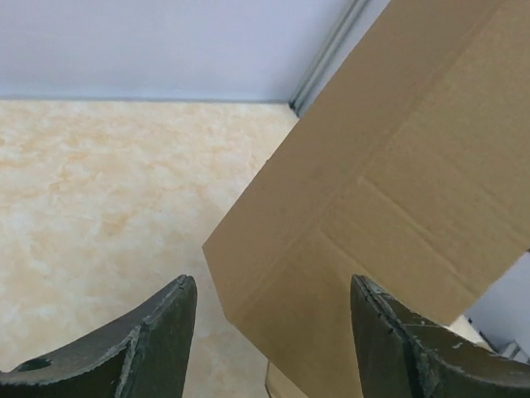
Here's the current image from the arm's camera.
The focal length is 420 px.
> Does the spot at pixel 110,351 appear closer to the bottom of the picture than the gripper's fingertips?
Yes.
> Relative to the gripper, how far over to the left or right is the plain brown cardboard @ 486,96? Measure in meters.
Right: 0.073 m.
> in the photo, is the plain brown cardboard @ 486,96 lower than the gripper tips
No.
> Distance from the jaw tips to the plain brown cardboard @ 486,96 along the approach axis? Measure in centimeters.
4.6 cm.
